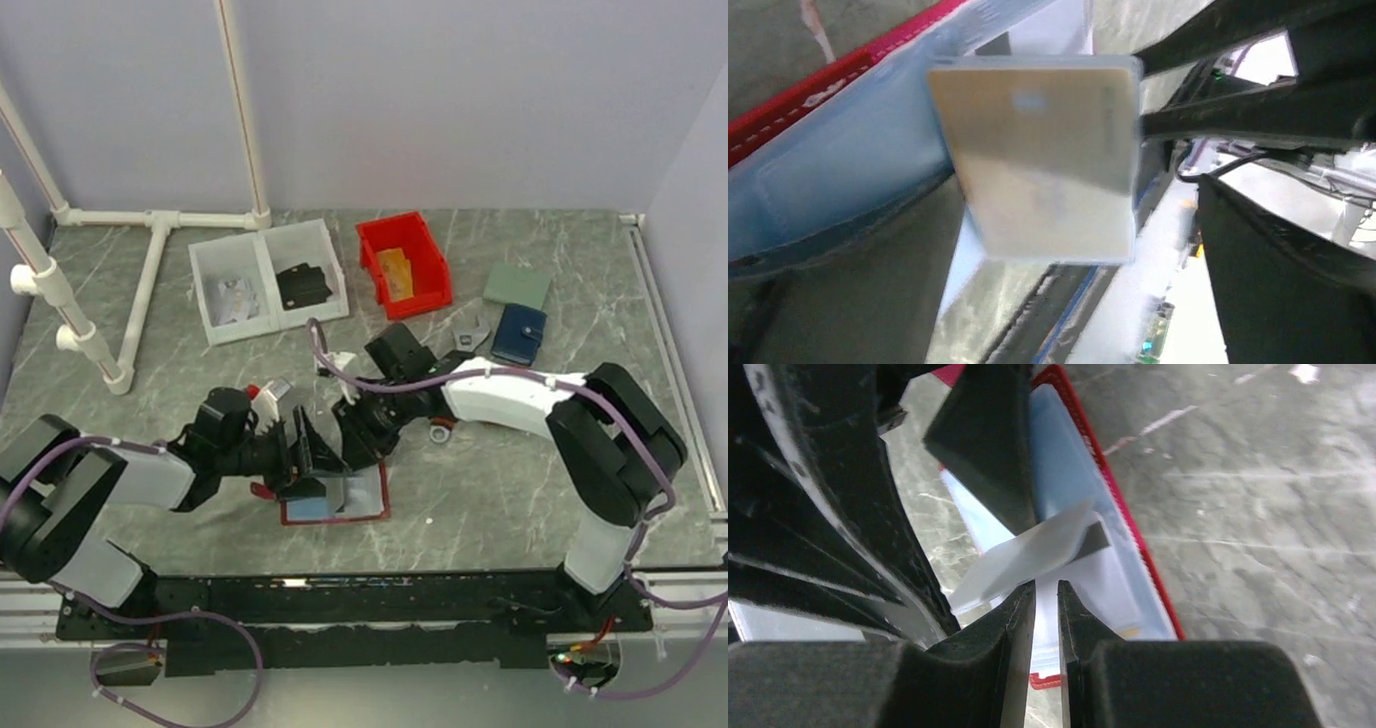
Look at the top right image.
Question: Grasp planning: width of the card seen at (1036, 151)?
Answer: 2 inches

